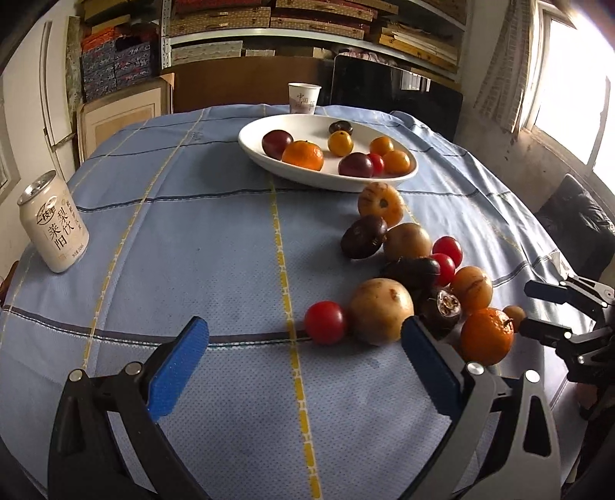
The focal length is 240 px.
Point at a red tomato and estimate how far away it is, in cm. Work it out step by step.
Position in the image: (325, 322)
Endpoints: (306, 330), (345, 315)
Span in pixels = sqrt((345 - 306)^2 + (330 - 315)^2) = 42 px
Real span ≈ 2.5 cm
Distance = focal length * real span / span in pixels = 240 * 2.5 / 42 = 14.3 cm
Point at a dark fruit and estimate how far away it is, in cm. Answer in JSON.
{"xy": [364, 238], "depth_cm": 17.8}
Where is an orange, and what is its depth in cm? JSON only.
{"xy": [300, 153], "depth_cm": 23.6}
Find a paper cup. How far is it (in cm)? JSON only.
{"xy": [302, 94], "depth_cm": 42.0}
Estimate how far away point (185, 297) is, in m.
0.157
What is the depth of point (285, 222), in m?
0.222
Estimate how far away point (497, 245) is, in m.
0.245
